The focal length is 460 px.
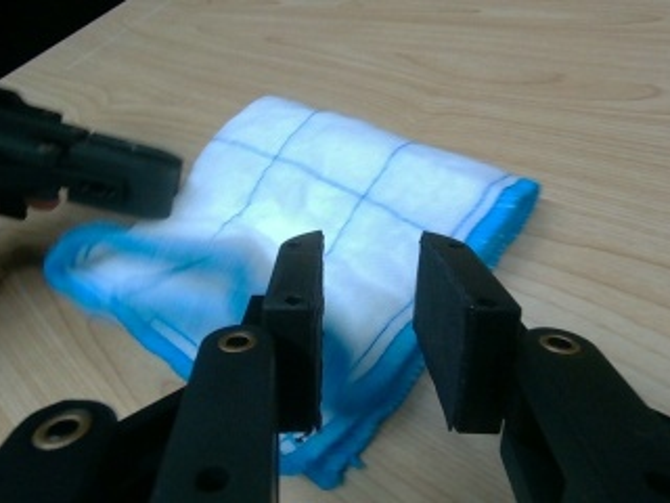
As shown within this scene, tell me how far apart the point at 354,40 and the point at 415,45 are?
0.05 meters

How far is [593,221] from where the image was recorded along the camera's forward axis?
16.9 cm

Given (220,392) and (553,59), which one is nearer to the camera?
(220,392)

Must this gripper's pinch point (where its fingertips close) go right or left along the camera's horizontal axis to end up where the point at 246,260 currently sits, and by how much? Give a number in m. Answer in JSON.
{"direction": "left", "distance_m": 0.040}

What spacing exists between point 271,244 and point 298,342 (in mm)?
103

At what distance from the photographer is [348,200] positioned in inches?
6.85

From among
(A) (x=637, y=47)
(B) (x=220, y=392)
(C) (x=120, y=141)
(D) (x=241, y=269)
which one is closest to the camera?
(B) (x=220, y=392)

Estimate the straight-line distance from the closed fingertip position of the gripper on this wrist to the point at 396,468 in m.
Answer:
0.06

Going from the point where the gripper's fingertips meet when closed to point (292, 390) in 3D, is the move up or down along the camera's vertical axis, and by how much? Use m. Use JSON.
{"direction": "down", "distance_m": 0.018}

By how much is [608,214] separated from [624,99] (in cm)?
7.2

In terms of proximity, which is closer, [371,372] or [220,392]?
[220,392]

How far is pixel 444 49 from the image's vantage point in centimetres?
27.2

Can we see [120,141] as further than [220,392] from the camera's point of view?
Yes

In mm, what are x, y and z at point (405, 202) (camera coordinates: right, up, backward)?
(26, 18, -168)

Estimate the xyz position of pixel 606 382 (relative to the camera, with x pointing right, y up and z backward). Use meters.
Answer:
(0.035, -0.017, -0.059)

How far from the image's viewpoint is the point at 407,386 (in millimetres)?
143

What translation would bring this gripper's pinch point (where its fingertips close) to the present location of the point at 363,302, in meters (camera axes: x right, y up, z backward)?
(0.003, -0.010, -0.038)

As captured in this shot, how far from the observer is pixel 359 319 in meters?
0.15

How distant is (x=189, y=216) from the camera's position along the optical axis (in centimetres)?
19.2

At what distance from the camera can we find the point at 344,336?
14.4 cm

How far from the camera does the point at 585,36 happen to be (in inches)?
9.63

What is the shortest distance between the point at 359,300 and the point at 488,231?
50mm

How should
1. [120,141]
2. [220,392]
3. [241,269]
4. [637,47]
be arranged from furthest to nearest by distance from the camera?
[637,47] > [120,141] > [241,269] > [220,392]

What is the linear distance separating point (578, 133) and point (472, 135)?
4.5cm

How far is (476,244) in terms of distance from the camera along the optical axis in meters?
0.15

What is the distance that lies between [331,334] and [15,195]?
0.494 ft

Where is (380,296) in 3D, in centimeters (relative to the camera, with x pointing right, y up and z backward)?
(1.5, -1.5, -15.1)
